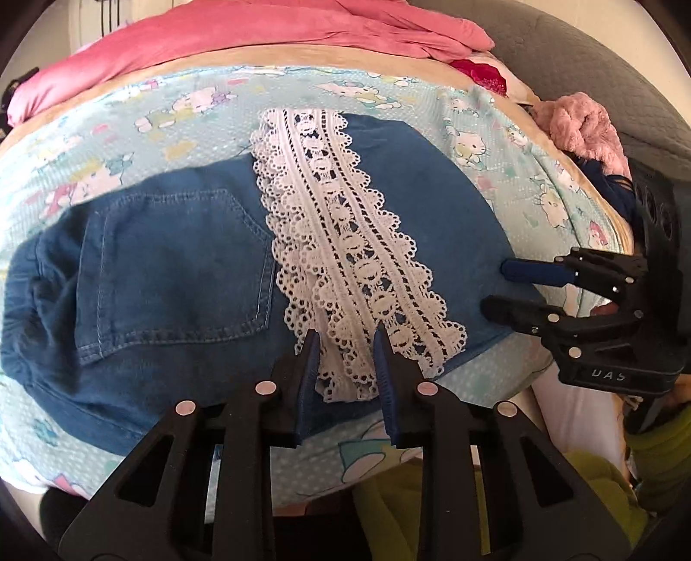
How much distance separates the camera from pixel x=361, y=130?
0.198m.
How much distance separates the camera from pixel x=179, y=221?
0.133m.
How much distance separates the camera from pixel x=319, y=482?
0.109m.
